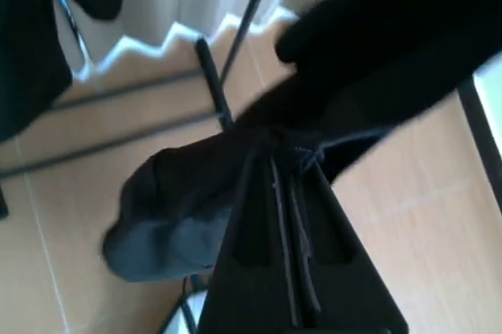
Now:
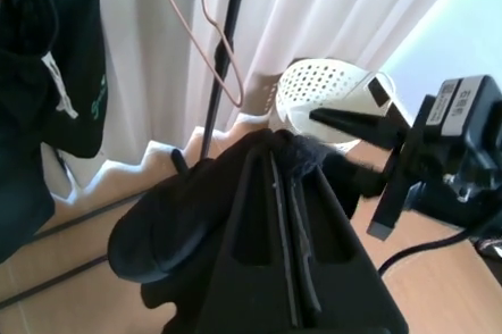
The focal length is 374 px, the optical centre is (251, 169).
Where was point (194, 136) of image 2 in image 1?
[225, 27]
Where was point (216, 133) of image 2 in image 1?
[252, 27]
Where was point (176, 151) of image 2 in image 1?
[202, 42]
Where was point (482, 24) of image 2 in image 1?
out of view
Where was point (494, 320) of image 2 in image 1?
[494, 269]
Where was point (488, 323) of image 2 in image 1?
[488, 270]
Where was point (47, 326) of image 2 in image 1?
[52, 202]
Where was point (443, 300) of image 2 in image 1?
[449, 242]
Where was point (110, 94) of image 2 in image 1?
out of view
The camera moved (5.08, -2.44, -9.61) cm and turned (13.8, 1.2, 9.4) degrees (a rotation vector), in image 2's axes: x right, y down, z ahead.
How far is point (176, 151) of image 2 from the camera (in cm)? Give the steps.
Match in image 1: (202, 42)
Lens distortion: small
Without the rotation = (202, 42) rotated by (-13.8, -1.2, -9.4) degrees = (184, 146)
Parallax in x = 184 - 176 = 8 px, too small to triangulate
Estimated depth ≈ 149.8 cm
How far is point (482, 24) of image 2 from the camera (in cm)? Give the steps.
Match in image 1: out of view, so can't triangulate
Estimated depth ≈ 128.4 cm
